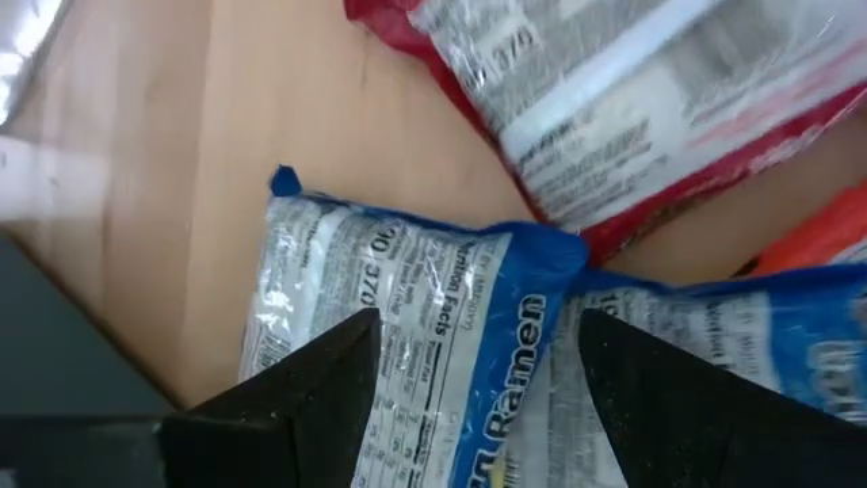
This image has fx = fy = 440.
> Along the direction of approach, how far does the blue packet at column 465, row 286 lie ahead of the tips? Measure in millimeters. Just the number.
10
